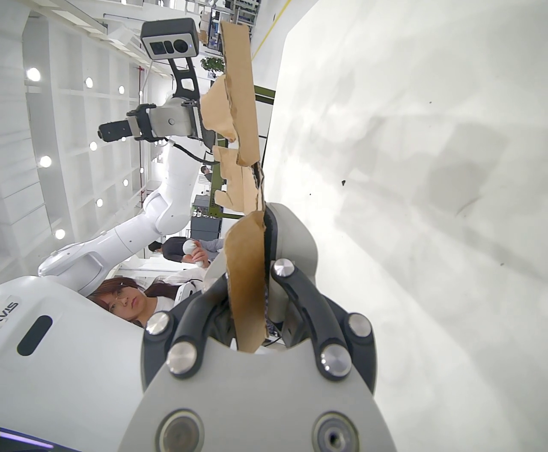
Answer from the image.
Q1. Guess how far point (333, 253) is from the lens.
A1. about 0.305 m

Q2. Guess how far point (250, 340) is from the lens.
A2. about 0.093 m

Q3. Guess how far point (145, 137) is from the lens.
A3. about 0.274 m

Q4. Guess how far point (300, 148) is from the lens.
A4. about 0.438 m

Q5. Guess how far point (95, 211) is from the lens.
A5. about 4.769 m

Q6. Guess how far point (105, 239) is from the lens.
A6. about 0.508 m

